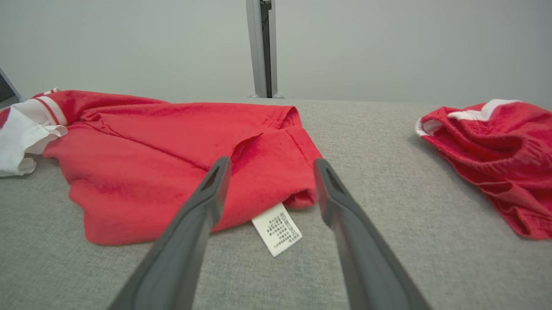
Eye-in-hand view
### Can I get the width of the white care label at 277,229? (Unit: mm)
To fit around the white care label at 277,229, the fingers should spread 25 mm.

### Find the distance between the red cloth at 172,146 and the camera. (Unit: mm)
From the lens, the red cloth at 172,146 is about 206 mm away.

